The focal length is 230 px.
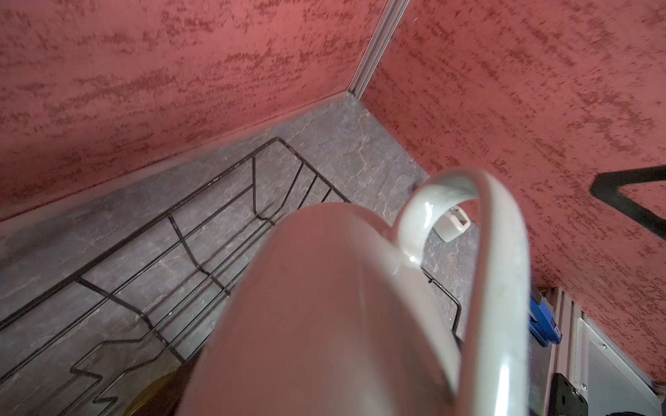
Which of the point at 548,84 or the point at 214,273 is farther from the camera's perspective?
the point at 548,84

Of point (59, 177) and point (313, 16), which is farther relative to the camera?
point (313, 16)

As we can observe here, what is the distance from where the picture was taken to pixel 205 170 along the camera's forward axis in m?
0.393

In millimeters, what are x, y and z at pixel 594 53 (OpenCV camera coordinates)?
(439, -239, 388)

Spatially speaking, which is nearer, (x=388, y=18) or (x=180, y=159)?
(x=180, y=159)

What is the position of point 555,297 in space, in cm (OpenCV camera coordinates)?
(55.6, 21.2, 57.6)

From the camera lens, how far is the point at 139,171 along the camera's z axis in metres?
0.354

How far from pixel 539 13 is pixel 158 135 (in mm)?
663

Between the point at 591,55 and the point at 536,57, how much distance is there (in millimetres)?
72

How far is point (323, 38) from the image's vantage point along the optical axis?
0.451m

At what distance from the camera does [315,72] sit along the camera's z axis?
512 millimetres

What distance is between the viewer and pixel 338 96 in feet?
2.070

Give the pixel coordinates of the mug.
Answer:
(324, 306)

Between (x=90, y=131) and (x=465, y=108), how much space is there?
0.674 metres

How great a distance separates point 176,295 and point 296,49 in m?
0.416

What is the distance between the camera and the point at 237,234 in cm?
36.5

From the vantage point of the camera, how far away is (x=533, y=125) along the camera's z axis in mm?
481

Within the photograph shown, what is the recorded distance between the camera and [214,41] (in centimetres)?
30.5
